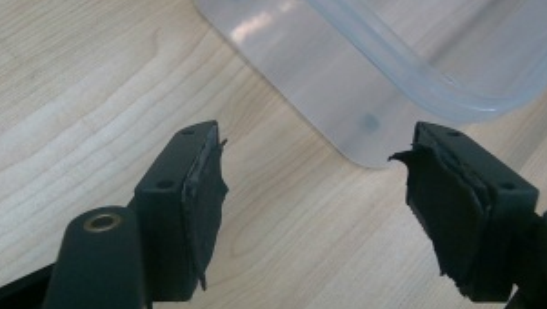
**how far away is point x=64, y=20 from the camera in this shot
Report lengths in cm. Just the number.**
23.7

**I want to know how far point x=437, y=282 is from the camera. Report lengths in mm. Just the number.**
218

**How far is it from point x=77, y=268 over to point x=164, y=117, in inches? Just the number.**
6.7

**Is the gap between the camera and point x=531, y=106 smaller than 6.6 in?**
no

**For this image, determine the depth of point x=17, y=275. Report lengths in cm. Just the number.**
19.5

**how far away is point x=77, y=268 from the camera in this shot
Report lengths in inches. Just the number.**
2.5

